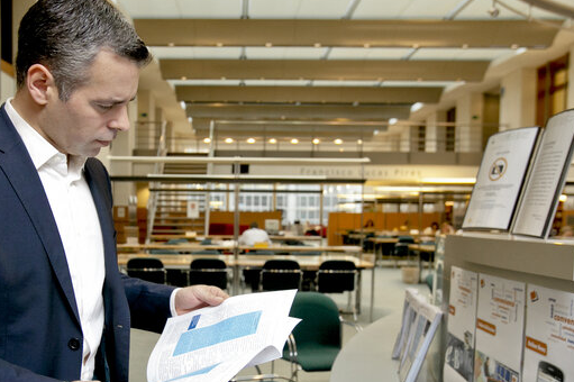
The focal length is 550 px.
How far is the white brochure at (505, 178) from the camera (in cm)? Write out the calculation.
Opposite edges: (517, 128), (485, 230)
Physical size ≈ 34.9 cm
Size in the image = sqrt((517 - 485)^2 + (230 - 128)^2) = 107 px
Distance = focal length * physical size / size in the image = 550 * 34.9 / 107 = 179.4 cm
